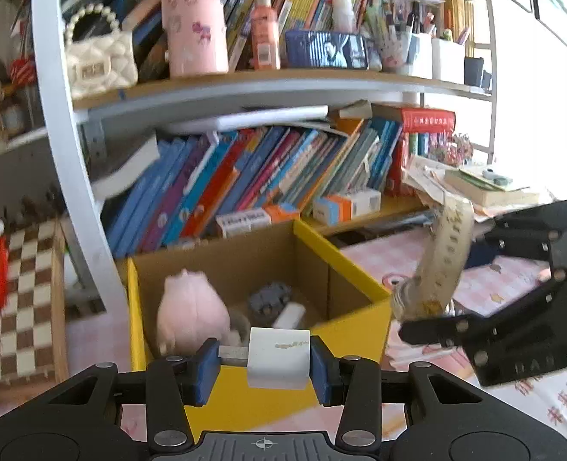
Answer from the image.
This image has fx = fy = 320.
**Camera distance of the pink plush toy (mm)? Roughly is fine. Just the number. It may not be in the frame, in which case answer None.**
300

**For the surface at (x=280, y=306) and the surface at (x=270, y=362), how much farther from the camera is the first (mm)? Roughly is fine. Just the number.**
273

**From where the camera stands, is the surface at (x=306, y=373) or the surface at (x=159, y=380) closer?**
surface at (x=159, y=380)

**please estimate depth for the chessboard
Answer in mm. Roughly is fine. Just the number. It may not be in the frame, in which case answer None.**
330

**Locate a white block with one point. It may not be in the frame, in which case answer None.**
(x=278, y=359)

